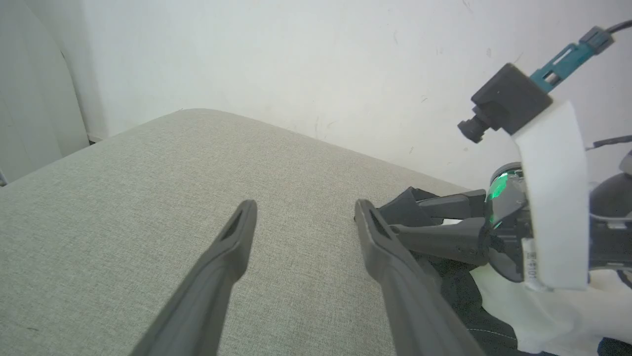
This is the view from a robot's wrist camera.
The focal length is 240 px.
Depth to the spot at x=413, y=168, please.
64.8 centimetres
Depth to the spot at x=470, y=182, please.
63.7 centimetres
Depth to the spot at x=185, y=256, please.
21.9 centimetres
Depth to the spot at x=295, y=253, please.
24.3 centimetres
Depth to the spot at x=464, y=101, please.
54.2 centimetres
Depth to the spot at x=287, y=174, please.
35.5 centimetres
